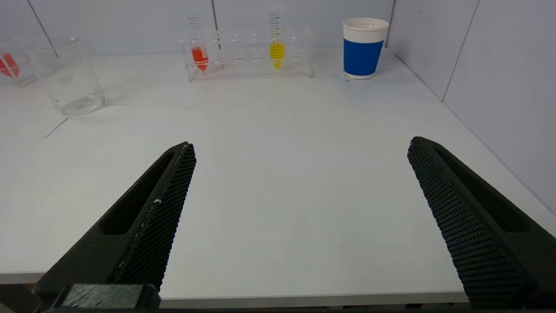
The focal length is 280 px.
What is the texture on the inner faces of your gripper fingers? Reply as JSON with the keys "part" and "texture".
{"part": "inner faces of gripper fingers", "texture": "ridged"}
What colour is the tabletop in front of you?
White.
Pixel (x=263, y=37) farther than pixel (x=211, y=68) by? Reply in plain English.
My estimate is 0.115 m.
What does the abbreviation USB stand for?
Universal Serial Bus.
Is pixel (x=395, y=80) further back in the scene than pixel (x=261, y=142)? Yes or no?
yes
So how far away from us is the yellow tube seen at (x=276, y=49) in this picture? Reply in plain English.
0.513 m from the camera.
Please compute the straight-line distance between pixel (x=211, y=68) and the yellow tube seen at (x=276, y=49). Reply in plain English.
~0.131 m
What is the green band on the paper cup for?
The cup's band is blue, not green.
